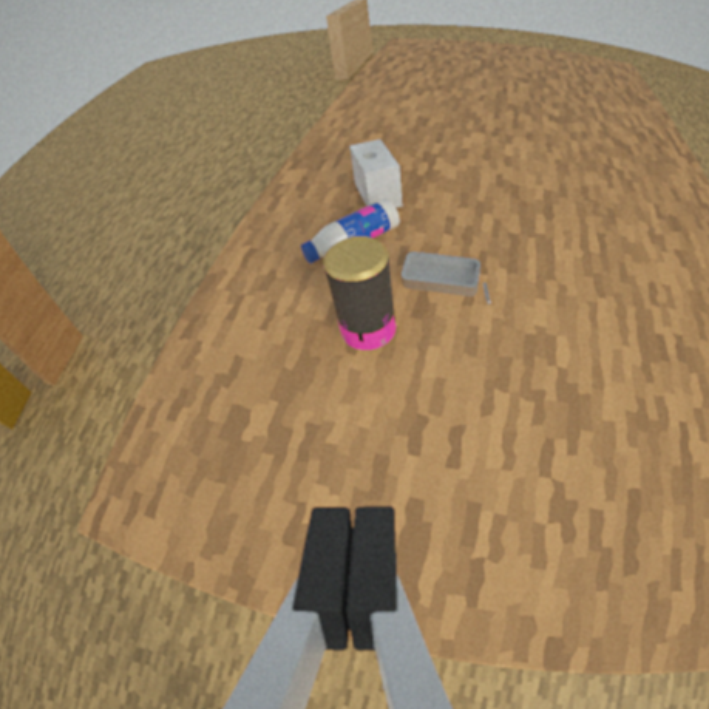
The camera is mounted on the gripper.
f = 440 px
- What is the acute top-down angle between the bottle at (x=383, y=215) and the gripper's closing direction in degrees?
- 33°
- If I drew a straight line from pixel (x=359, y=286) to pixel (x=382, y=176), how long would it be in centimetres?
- 28.0 cm
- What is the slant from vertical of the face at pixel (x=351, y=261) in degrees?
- 90°
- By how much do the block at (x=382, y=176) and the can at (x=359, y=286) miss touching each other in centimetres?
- 20.2 cm
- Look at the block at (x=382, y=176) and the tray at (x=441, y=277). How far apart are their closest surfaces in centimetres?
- 13.0 cm
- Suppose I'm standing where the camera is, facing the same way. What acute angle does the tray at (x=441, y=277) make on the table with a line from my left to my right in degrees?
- 16°
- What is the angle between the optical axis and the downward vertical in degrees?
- 37°
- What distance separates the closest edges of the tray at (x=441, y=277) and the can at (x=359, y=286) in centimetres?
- 4.8 cm
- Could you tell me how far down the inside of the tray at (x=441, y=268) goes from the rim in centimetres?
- 1.2 cm
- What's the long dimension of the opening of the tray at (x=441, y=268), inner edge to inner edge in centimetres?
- 8.8 cm
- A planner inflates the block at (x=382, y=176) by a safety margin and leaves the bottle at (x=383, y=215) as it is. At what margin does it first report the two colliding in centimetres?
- 1.9 cm
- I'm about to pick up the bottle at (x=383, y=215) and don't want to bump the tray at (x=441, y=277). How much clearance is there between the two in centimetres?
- 6.3 cm
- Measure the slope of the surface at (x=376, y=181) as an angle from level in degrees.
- 89°
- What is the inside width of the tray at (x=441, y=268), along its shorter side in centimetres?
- 4.3 cm
